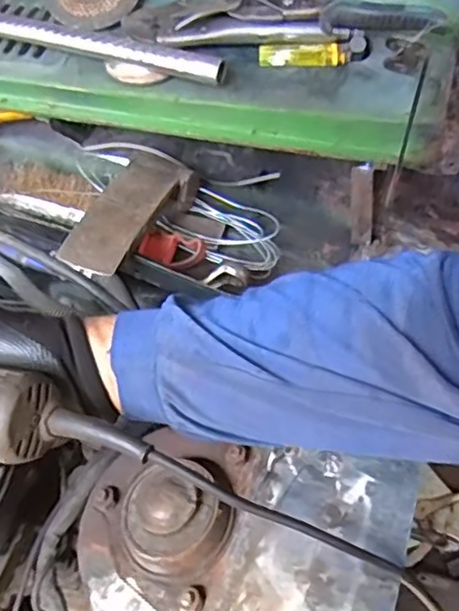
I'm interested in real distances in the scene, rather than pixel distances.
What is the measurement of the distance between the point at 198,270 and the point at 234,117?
13.7 cm

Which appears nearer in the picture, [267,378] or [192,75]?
[267,378]

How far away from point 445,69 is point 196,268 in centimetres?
29.3

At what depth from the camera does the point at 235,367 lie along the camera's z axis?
36.2cm

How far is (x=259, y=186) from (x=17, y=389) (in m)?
0.34

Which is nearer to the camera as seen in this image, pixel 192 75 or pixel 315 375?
pixel 315 375

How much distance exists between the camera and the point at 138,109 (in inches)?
21.41

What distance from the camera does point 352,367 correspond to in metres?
0.33

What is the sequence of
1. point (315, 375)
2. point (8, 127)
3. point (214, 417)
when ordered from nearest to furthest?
point (315, 375), point (214, 417), point (8, 127)

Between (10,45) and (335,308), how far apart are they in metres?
0.42

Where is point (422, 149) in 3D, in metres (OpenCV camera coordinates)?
(0.167, -0.135, 0.519)

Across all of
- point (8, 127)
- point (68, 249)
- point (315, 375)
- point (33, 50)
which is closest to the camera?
point (315, 375)

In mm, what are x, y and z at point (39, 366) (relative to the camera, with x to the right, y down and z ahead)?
(-117, 37, 405)

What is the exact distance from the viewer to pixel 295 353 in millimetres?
345

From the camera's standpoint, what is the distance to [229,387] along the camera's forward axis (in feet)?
1.21

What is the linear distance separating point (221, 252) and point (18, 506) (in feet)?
0.90

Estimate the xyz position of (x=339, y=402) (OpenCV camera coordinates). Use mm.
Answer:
(59, 51, 331)

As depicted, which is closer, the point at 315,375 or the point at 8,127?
the point at 315,375

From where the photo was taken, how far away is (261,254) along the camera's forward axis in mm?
579

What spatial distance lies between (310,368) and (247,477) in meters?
0.14

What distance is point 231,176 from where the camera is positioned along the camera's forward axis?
0.63m

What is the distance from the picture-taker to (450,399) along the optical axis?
298mm

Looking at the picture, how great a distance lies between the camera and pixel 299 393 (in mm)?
342
